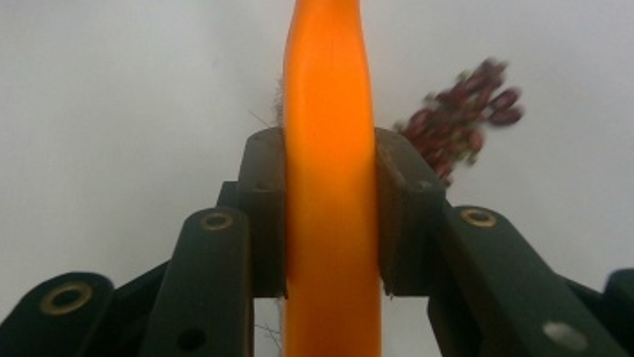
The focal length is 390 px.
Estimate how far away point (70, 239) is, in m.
0.20
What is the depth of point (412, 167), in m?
0.08
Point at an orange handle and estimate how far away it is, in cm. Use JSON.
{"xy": [334, 277], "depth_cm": 8.6}
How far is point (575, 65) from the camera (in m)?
0.20
